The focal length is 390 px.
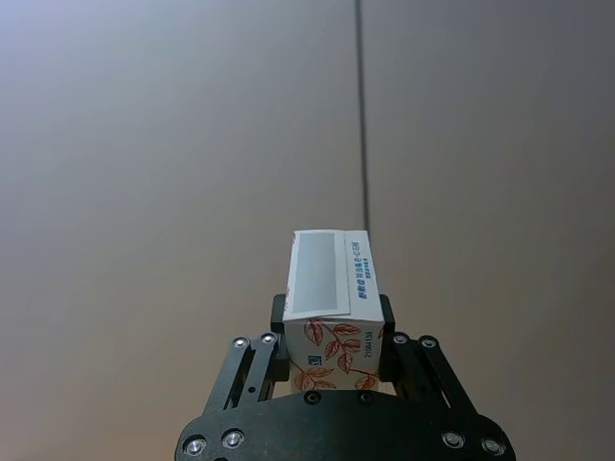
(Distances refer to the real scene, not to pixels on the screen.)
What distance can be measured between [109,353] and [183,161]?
0.23 metres

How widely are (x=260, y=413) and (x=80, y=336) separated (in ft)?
1.31

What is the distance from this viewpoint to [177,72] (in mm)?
418

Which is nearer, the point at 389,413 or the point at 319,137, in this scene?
the point at 389,413

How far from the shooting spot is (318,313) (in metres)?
0.14

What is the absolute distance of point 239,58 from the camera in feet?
1.37

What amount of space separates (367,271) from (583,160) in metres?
0.38

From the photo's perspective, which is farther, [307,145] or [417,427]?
[307,145]

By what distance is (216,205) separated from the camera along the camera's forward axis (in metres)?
0.42

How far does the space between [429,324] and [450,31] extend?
1.037 ft

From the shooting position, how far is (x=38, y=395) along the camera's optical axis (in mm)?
438

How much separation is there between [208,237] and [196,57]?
7.65 inches

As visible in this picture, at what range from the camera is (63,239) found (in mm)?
425

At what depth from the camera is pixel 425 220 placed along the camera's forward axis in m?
0.42

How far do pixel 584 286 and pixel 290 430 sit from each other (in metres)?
0.44

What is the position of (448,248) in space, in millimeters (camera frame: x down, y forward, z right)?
(20, 425, 153)

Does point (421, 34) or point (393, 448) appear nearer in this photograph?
point (393, 448)

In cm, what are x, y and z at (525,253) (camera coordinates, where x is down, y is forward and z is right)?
(2.6, 42.4, 23.7)

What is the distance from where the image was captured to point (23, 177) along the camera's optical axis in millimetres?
423

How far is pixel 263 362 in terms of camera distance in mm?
141

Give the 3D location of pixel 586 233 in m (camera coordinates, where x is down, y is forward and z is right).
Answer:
(0.004, 0.421, 0.302)
